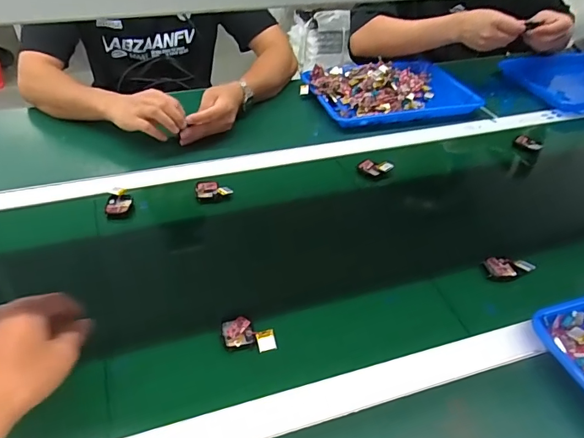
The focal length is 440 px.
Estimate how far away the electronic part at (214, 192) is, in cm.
69.0
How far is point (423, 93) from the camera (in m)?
0.918
